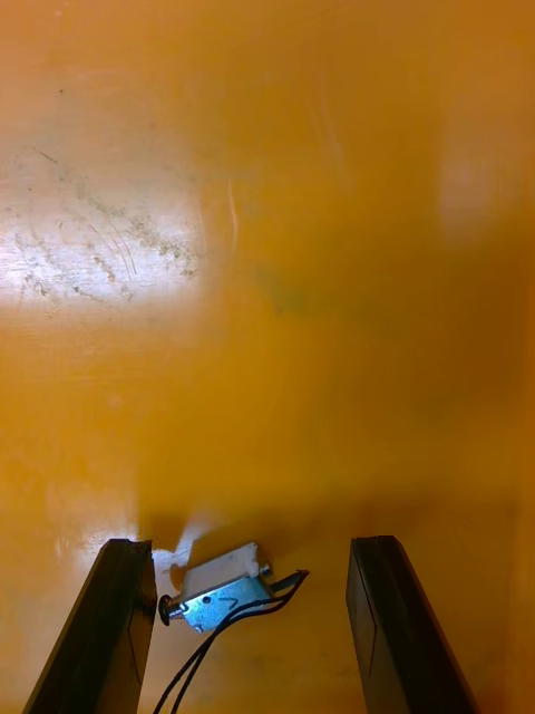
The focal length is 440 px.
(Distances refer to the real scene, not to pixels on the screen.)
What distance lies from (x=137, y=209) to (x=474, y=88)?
0.073 meters

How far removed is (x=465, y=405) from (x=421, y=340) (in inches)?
0.75

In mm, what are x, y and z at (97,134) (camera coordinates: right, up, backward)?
(-33, 44, -91)

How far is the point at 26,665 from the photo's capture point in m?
0.121

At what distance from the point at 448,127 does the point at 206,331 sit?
0.066 meters

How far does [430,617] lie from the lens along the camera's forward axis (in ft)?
0.253

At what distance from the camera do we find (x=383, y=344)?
9.8cm

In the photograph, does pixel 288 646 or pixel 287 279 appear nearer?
pixel 287 279

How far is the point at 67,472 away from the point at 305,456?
0.193 feet

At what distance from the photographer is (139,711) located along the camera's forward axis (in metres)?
0.123

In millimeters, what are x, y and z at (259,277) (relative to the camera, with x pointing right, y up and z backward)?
(0, 15, -96)

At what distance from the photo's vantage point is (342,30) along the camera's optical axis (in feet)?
0.279

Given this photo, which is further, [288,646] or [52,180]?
[288,646]

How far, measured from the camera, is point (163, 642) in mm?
118

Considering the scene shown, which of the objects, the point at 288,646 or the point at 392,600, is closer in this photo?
the point at 392,600

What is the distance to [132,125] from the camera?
0.090 m

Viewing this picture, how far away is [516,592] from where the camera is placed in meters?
0.112

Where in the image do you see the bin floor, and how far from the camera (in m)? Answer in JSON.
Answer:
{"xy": [280, 223], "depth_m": 0.093}
